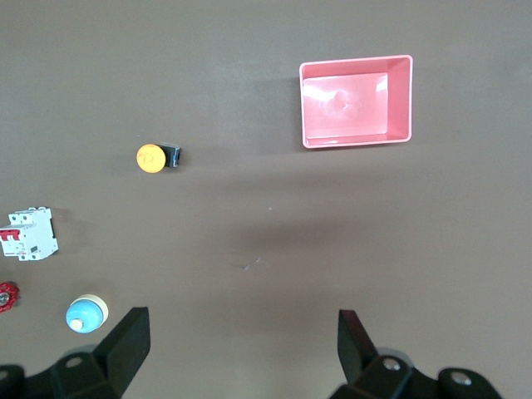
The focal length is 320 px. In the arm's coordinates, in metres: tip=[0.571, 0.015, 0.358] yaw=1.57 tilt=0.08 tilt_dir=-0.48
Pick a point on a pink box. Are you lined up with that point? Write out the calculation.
Pink box: at (355, 100)
Going straight down, the gripper lands at: (267, 195)
Gap right in the image ≈ 0.135 m
Gap up in the image ≈ 0.146 m
Image right, in the arm's axes = (cos(yaw), sin(yaw)) = (cos(1.57), sin(1.57)) = (0.001, 1.000)
Image up, in the arm's axes = (-sin(yaw), cos(yaw)) = (-1.000, 0.001)
Move = gap right × image right + gap up × image up = 0.135 × (0.001, 1.000) + 0.146 × (-1.000, 0.001) = (-0.146, 0.135) m
Target = tip + move = (0.571, 0.015) + (-0.146, 0.135) = (0.425, 0.150) m
Distance to move = √((-0.146)² + 0.135²) = 0.199 m
Lined up (within 0.02 m)? 0.199 ≥ 0.02, so no
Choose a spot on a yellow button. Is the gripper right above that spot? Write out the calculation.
Yellow button: at (150, 155)
Going straight down, the gripper lands at: (267, 195)
Gap right in the image ≈ -0.154 m
Gap up in the image ≈ 0.071 m
Image right, in the arm's axes = (cos(yaw), sin(yaw)) = (cos(1.57), sin(1.57)) = (0.001, 1.000)
Image up, in the arm's axes = (-sin(yaw), cos(yaw)) = (-1.000, 0.001)
Move = gap right × image right + gap up × image up = -0.154 × (0.001, 1.000) + 0.071 × (-1.000, 0.001) = (-0.071, -0.154) m
Target = tip + move = (0.571, 0.015) + (-0.071, -0.154) = (0.500, -0.139) m
Distance to move = √((-0.071)² + (-0.154)²) = 0.170 m
Lined up (within 0.02 m)? 0.170 ≥ 0.02, so no
